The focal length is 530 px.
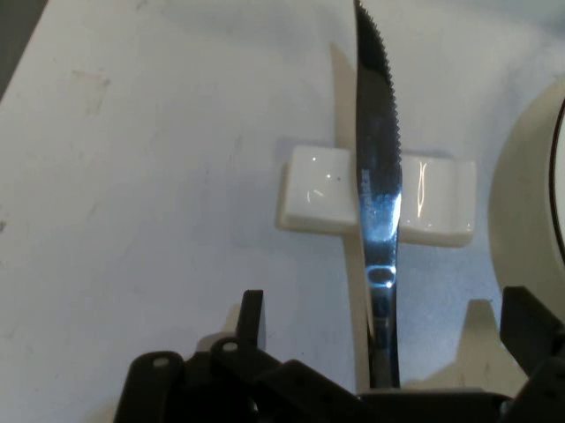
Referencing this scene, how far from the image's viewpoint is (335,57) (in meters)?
0.24

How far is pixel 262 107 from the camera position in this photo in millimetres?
240

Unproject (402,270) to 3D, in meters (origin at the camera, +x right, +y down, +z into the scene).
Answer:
(0.048, 0.024, 0.215)

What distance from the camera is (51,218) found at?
0.752ft

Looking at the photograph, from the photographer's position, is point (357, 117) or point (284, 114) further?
point (284, 114)

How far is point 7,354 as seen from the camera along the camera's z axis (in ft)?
0.70

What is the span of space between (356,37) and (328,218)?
9.3 centimetres

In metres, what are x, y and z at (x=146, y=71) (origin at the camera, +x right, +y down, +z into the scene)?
(-0.063, -0.065, 0.248)

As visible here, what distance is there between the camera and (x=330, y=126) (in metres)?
0.24

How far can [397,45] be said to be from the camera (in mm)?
245

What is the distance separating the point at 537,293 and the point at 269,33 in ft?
0.53

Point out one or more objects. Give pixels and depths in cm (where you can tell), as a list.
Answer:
- plate (561, 189)
- steel knife (378, 203): 20.4 cm
- white tabletop (158, 176): 23.3 cm

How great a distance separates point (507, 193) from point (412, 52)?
76 mm

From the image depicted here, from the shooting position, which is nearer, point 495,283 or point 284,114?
point 495,283

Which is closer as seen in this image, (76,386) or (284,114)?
(76,386)

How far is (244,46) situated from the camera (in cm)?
25.0

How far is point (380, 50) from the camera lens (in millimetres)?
220

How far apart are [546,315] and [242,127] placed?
14.4 cm
